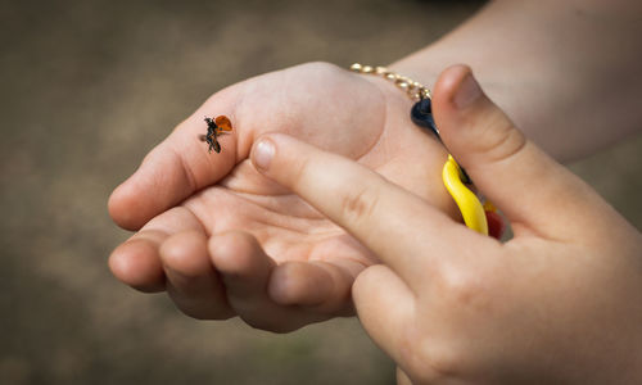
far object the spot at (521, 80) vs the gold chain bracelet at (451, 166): the spot at (521, 80)
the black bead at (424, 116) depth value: 24.5 cm
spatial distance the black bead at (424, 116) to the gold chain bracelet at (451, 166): 2.2 cm
